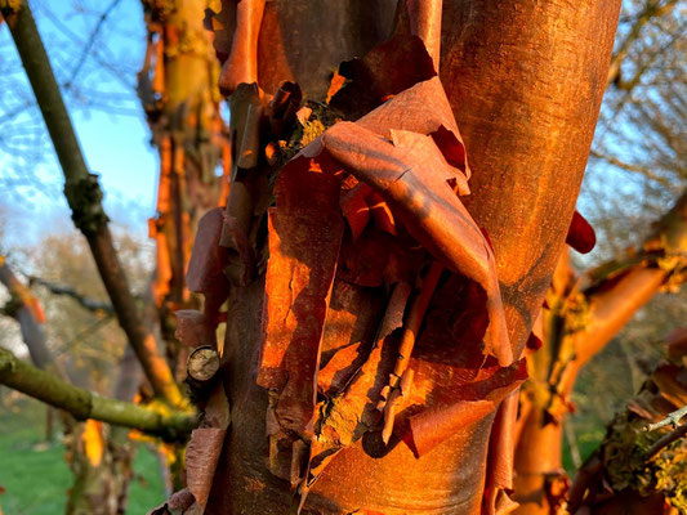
[request] Okay, the surface at (449, 339) versus the knot on branch seen at (87, 204): which one's closer to the camera?
[reply] the surface at (449, 339)
[request] How far do you reckon the knot on branch seen at (87, 204) is from the surface at (373, 276) (centimeters)?
[reply] about 26.8 centimeters
[request] Tell me how far into the scene the surface at (414, 97) sits, measured from the camera. Report lengths in centimeters.
[reply] about 27.6 centimeters
[request] Say the depth of the surface at (373, 276). Report lengths in centimeters.
[reply] about 29.2 centimeters
[request] If you stretched a string from the surface at (449, 339) straight to the surface at (419, 187), how long would it be (centimeters)?
[reply] about 5.8 centimeters
[request] depth from camera for the surface at (419, 187)
Report lengths in centimeters.
[reply] about 26.0 centimeters
